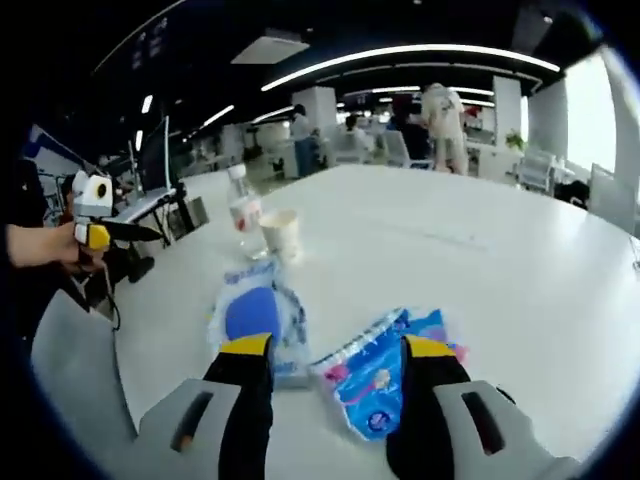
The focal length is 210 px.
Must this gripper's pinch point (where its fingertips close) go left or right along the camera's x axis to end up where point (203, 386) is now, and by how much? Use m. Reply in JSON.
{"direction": "left", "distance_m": 0.056}

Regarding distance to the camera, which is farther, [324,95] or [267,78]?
[324,95]

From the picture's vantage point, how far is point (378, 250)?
0.37m

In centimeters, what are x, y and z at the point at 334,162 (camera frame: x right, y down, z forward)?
(2.1, -128.0, 311.6)

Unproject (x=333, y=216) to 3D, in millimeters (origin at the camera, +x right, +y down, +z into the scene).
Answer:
(1, -70, 516)

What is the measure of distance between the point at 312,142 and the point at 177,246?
3413mm

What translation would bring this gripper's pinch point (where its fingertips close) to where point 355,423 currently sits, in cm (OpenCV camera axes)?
(0.6, 8.7, -0.4)

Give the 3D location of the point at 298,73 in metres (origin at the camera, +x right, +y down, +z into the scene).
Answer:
(-0.772, -3.821, 3.525)

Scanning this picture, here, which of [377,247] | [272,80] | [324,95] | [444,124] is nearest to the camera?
[377,247]

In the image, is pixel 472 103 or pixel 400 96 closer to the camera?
pixel 400 96

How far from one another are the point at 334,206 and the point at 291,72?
4.82 meters

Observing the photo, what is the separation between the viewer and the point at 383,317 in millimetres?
240

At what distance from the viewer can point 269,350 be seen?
0.282ft

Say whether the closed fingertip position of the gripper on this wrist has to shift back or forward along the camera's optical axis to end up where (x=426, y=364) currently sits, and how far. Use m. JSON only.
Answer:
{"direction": "back", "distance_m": 0.052}

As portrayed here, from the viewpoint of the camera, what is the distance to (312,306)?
0.894 feet

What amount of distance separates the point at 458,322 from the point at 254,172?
5.14 meters

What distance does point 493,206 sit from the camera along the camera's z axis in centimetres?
48.0

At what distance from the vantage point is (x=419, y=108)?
8.036ft

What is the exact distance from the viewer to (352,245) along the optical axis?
392 mm

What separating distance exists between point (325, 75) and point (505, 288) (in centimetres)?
588.1

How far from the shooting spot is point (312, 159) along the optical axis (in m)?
3.54

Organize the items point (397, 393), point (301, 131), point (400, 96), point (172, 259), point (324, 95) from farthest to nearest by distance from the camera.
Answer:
point (324, 95)
point (301, 131)
point (400, 96)
point (172, 259)
point (397, 393)

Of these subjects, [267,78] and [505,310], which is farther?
[267,78]

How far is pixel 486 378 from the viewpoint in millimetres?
140

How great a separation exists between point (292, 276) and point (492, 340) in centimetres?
30.1

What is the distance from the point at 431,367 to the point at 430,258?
28.2 cm

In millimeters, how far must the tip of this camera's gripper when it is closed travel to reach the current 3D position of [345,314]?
131
